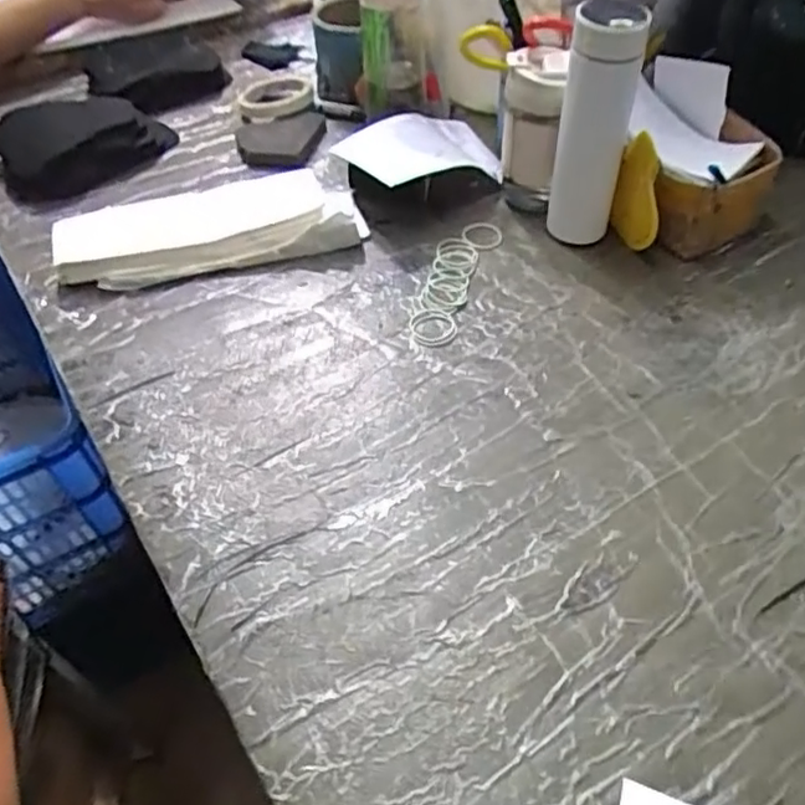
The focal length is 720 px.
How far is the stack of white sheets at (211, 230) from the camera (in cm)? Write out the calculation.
Opposite edges: (52, 263), (356, 205)
Physical size ≈ 31.7 cm
Size in the image = √((356 - 52)² + (263 - 205)²) = 309 px
Depth = focal length × physical size / size in the image = 720 × 31.7 / 309 = 73.9 cm
